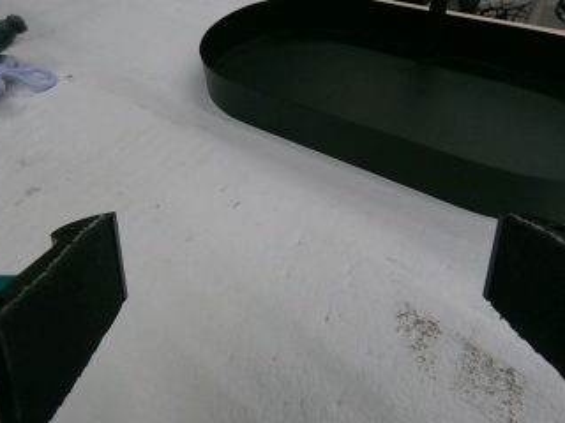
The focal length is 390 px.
Question: How much distance separates the camera from the spot at 34,208?
[A] 4.6 cm
[B] 12.8 cm
[C] 21.4 cm
[D] 7.7 cm
Answer: C

Question: Which has the lower depth value, the spot at 239,127 or the spot at 71,187?
[A] the spot at 71,187
[B] the spot at 239,127
Answer: A

Question: How far from the camera would you say the spot at 69,140 is?
[A] 53.0 cm
[B] 108.8 cm
[C] 25.9 cm
Answer: C

